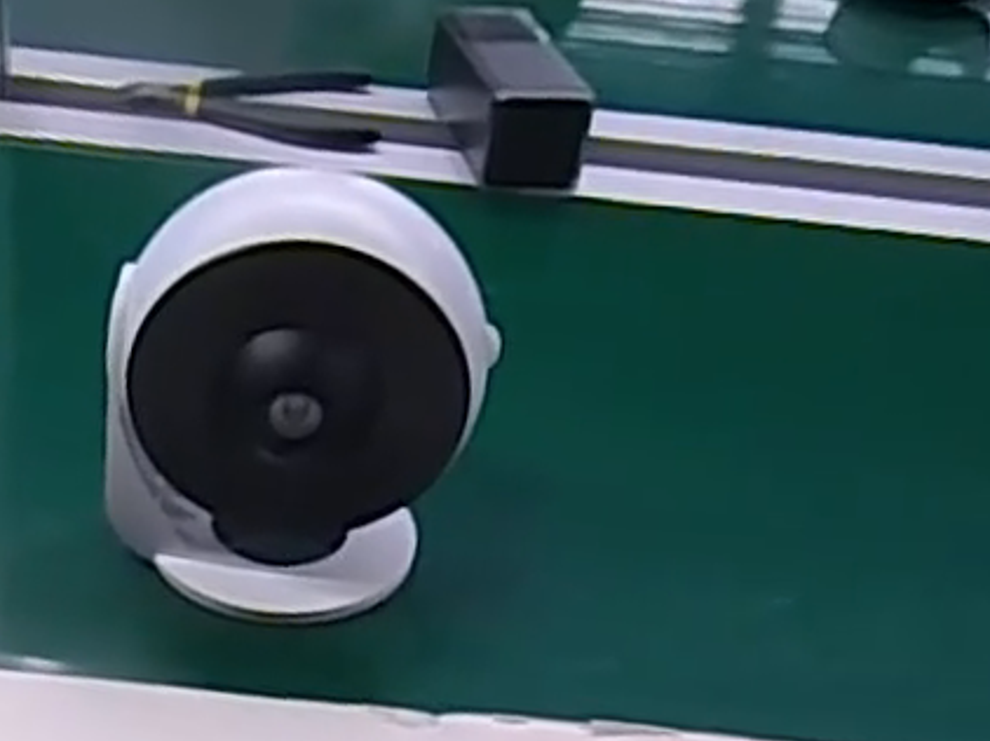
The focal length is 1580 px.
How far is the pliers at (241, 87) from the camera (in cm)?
86.9
